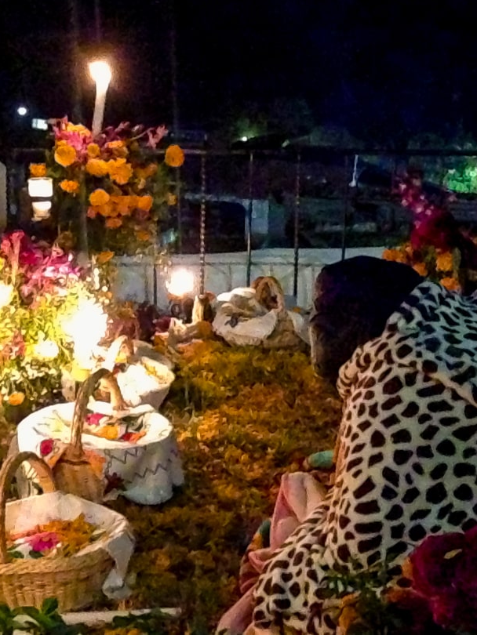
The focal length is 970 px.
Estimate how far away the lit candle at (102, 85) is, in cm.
434.8
